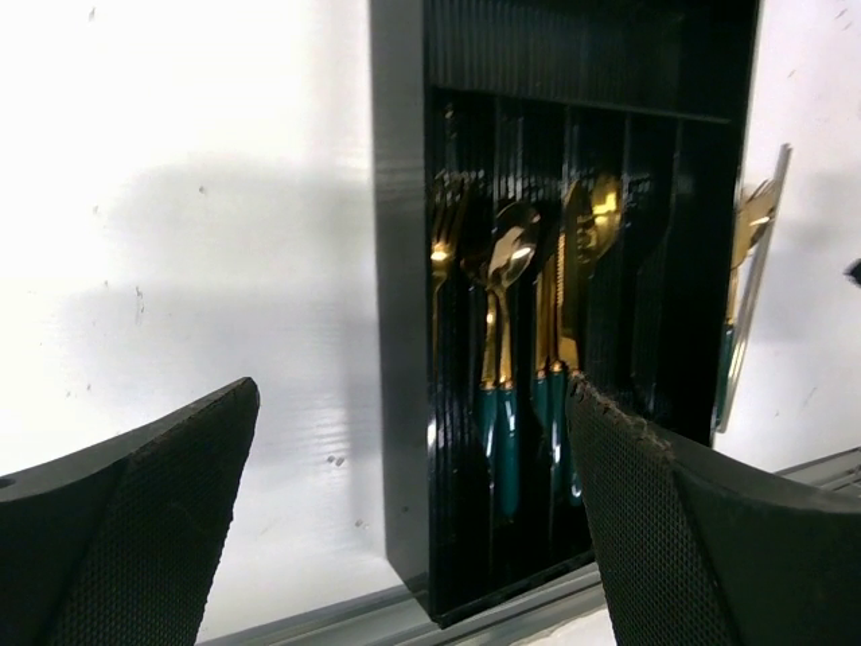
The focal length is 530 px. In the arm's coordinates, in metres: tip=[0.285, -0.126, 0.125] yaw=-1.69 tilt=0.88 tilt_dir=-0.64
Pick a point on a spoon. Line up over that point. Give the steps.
Spoon: at (515, 234)
Going straight down, the gripper lands at: (294, 331)
Error right in the image ≈ 0.102 m
Error up in the image ≈ 0.045 m
Image right, in the arm's axes = (cos(yaw), sin(yaw)) = (cos(-1.69), sin(-1.69)) = (-0.119, -0.993)
Image up, in the arm's axes = (-sin(yaw), cos(yaw)) = (0.993, -0.119)
Move = error right × image right + error up × image up = 0.102 × (-0.119, -0.993) + 0.045 × (0.993, -0.119) = (0.033, -0.107) m
Target = tip + move = (0.285, -0.126) + (0.033, -0.107) = (0.318, -0.233) m
Distance to move = √(0.033² + (-0.107)²) = 0.112 m
Lined up to begin with (within 0.02 m)? 0.112 ≥ 0.02, so no
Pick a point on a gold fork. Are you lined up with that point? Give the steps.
Gold fork: at (450, 195)
Going straight down, the gripper lands at: (294, 331)
Error right in the image ≈ 0.076 m
Error up in the image ≈ 0.064 m
Image right, in the arm's axes = (cos(yaw), sin(yaw)) = (cos(-1.69), sin(-1.69)) = (-0.119, -0.993)
Image up, in the arm's axes = (-sin(yaw), cos(yaw)) = (0.993, -0.119)
Move = error right × image right + error up × image up = 0.076 × (-0.119, -0.993) + 0.064 × (0.993, -0.119) = (0.055, -0.083) m
Target = tip + move = (0.285, -0.126) + (0.055, -0.083) = (0.340, -0.209) m
Distance to move = √(0.055² + (-0.083)²) = 0.100 m
Lined up (within 0.02 m)? 0.100 ≥ 0.02, so no
